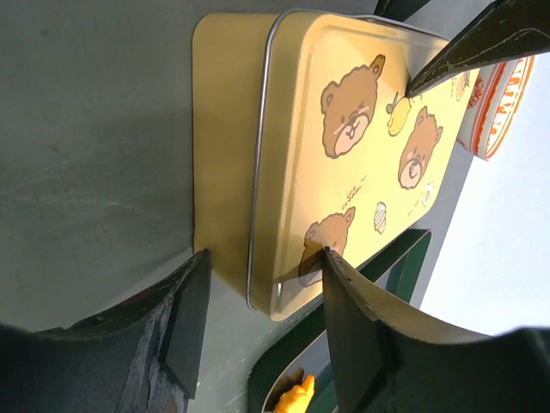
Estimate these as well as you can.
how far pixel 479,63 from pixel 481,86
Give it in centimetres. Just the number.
21.3
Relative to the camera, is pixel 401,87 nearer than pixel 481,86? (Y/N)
Y.
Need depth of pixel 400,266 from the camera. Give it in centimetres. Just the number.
46.4
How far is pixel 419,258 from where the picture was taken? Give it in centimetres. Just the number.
45.6
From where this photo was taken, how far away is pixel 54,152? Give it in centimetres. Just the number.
10.2
